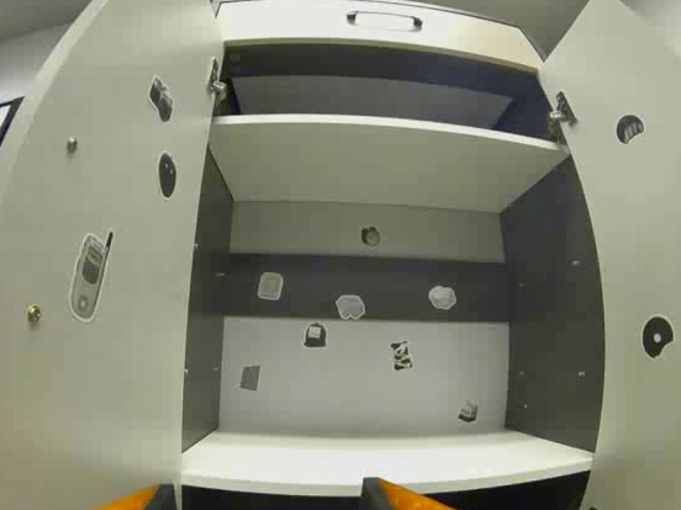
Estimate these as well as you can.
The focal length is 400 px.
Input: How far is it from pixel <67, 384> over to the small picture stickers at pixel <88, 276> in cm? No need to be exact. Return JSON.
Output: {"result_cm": 7}
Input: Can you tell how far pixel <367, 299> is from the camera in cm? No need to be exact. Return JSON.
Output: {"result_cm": 65}
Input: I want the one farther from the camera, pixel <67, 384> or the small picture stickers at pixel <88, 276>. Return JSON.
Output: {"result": "small picture stickers at pixel <88, 276>"}
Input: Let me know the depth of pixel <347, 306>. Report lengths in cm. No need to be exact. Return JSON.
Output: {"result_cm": 65}
